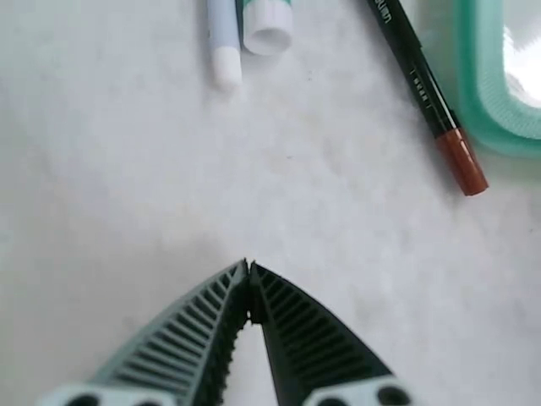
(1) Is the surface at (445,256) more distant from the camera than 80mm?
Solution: yep
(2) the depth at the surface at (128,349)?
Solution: 8.9cm
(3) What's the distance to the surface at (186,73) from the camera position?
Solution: 15.4cm
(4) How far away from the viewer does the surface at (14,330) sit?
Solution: 13.4cm
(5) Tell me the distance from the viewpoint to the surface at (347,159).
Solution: 14.7cm
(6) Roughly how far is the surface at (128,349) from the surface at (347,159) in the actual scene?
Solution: 10.0cm
